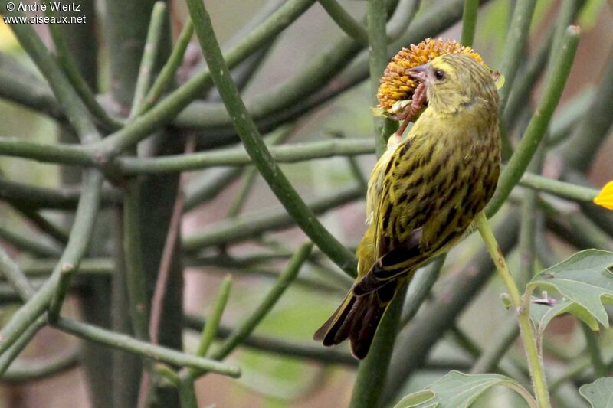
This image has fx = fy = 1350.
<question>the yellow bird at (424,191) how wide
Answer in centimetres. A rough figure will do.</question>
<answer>4 centimetres</answer>
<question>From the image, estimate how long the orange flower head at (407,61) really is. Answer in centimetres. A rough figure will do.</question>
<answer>4 centimetres</answer>
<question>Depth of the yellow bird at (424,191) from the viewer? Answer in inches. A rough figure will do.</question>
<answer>20 inches</answer>
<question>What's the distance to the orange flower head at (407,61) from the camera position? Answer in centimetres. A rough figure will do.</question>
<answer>47 centimetres</answer>
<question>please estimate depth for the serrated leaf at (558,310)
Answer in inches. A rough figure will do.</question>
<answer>17 inches</answer>
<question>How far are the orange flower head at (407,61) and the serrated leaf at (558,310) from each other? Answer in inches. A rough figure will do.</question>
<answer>4 inches</answer>
